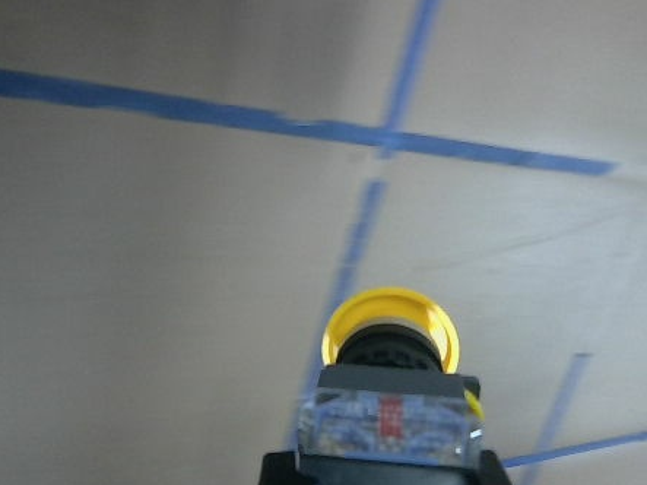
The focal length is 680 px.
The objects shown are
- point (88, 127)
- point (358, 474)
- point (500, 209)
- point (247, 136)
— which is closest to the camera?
point (358, 474)

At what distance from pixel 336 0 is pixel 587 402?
40.7 cm

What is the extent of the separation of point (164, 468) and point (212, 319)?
3.60 inches

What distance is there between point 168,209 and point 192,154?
2.7cm

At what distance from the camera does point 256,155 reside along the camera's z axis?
317 mm

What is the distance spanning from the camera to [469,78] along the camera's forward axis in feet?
1.178

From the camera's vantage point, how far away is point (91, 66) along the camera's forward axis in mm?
266

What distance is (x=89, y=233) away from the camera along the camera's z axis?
292mm

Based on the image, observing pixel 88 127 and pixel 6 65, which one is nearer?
pixel 6 65

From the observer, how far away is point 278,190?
330 mm

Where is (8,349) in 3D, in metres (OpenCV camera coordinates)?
(-0.138, 0.047, 0.296)

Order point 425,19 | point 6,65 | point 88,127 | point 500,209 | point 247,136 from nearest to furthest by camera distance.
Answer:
point 6,65 < point 88,127 < point 247,136 < point 425,19 < point 500,209

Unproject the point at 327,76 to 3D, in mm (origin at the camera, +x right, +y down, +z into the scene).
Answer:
(2, -78, 318)

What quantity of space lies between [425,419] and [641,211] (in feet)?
1.333

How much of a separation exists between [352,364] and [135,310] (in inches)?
6.92

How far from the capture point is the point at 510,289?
0.447 meters

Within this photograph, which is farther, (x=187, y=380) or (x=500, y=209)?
(x=500, y=209)

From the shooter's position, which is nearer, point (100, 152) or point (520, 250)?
point (100, 152)

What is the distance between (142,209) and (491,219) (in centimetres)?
21.3

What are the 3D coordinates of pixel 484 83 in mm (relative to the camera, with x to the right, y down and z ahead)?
(86, -85, 365)

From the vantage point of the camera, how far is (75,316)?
0.305 metres

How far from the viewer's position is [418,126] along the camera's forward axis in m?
0.356

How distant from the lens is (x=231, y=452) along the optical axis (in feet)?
1.260
